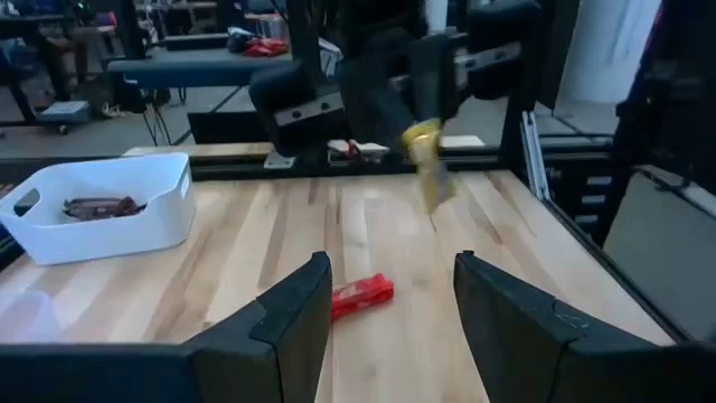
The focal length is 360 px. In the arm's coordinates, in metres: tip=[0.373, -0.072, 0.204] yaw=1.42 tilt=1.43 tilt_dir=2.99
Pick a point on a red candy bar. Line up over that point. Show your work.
Red candy bar: at (360, 293)
Spot straight below the gripper: below the picture
Offset right in the picture ≈ -0.010 m
Offset up in the picture ≈ 0.201 m
Picture right, in the arm's axes = (cos(yaw), sin(yaw)) = (cos(1.42), sin(1.42)) = (0.150, 0.989)
Picture up, in the arm's axes = (-sin(yaw), cos(yaw)) = (-0.989, 0.150)
Move = offset right · picture right + offset up · picture up = -0.010 · (0.150, 0.989) + 0.201 · (-0.989, 0.150) = (-0.200, 0.020) m
New position = tip + move = (0.373, -0.072) + (-0.200, 0.020) = (0.173, -0.052) m
Distance to move = √((-0.200)² + 0.020²) = 0.201 m
Already lined up (within 0.02 m)? 0.201 ≥ 0.02, so no
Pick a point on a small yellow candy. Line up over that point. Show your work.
Small yellow candy: at (427, 168)
Spot straight below the gripper: below the picture
Offset right in the picture ≈ 0.025 m
Offset up in the picture ≈ 0.090 m
Picture right, in the arm's axes = (cos(yaw), sin(yaw)) = (cos(1.42), sin(1.42)) = (0.150, 0.989)
Picture up, in the arm's axes = (-sin(yaw), cos(yaw)) = (-0.989, 0.150)
Move = offset right · picture right + offset up · picture up = 0.025 · (0.150, 0.989) + 0.090 · (-0.989, 0.150) = (-0.085, 0.038) m
New position = tip + move = (0.373, -0.072) + (-0.085, 0.038) = (0.288, -0.034) m
Distance to move = √((-0.085)² + 0.038²) = 0.093 m
Already lined up (within 0.02 m)? 0.093 ≥ 0.02, so no
